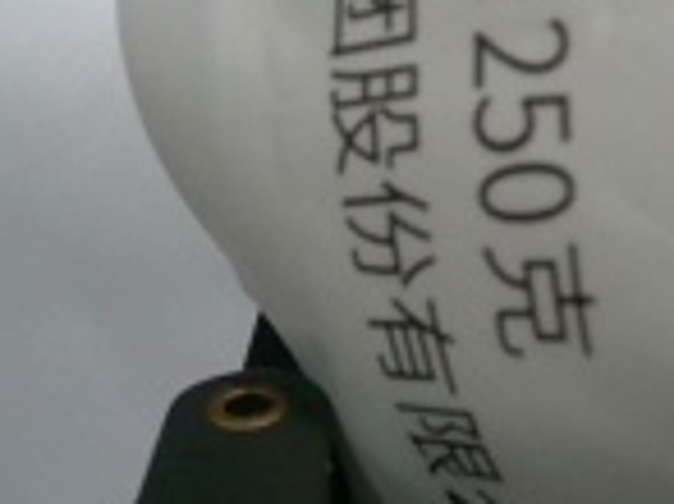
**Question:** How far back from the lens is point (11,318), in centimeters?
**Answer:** 19.9 centimeters

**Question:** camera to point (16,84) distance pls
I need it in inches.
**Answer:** 9.8 inches

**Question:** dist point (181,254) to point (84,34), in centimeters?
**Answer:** 8.5 centimeters

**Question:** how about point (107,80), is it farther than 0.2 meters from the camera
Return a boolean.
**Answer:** True

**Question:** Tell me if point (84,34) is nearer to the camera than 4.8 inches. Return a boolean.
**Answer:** False

